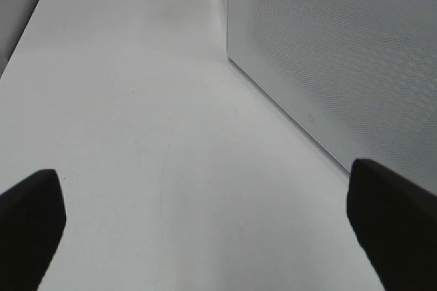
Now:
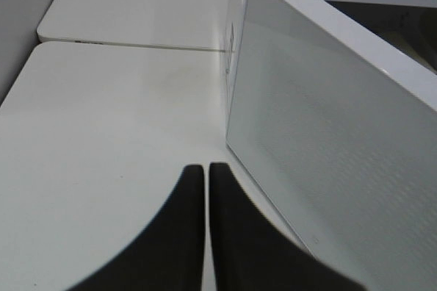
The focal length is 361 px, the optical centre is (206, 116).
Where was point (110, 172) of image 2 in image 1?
[121, 90]
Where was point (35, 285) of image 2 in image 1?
[64, 179]
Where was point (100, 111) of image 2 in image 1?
[108, 42]
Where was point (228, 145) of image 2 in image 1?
[229, 58]
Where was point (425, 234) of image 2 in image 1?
[401, 68]
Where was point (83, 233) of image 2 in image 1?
[102, 138]
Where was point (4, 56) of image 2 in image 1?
[14, 2]
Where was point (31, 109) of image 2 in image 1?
[45, 46]
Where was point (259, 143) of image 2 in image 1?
[256, 43]
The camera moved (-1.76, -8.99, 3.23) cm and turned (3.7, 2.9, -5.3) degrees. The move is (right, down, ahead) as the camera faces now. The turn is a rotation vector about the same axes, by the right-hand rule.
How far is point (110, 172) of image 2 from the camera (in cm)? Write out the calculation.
Match in image 1: (121, 90)
Lens distortion: small
Corrected for the turn = (121, 90) rotated by (-3.7, -2.9, 5.3) degrees = (104, 104)
Disparity in y = 104 - 172 = -68 px
Pixels from centre = 104 - 116 = -12 px
Depth = (focal length * move down - pixels from centre * move ahead) / disparity = (361 * (-8.99) - (-12) * 3.23) / (-68) = (-3245.39 - (-38.76)) / (-68) = -3206.63 / (-68) = 47.2 cm
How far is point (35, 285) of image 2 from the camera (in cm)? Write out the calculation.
Match in image 1: (64, 179)
Lens distortion: small
Corrected for the turn = (64, 179) rotated by (-3.7, -2.9, 5.3) degrees = (34, 190)
Disparity in y = 190 - 285 = -95 px
Pixels from centre = 190 - 116 = 74 px
Depth = (focal length * move down - pixels from centre * move ahead) / disparity = (361 * (-8.99) - 74 * 3.23) / (-95) = (-3245.39 - 239.02) / (-95) = -3484.41 / (-95) = 36.7 cm
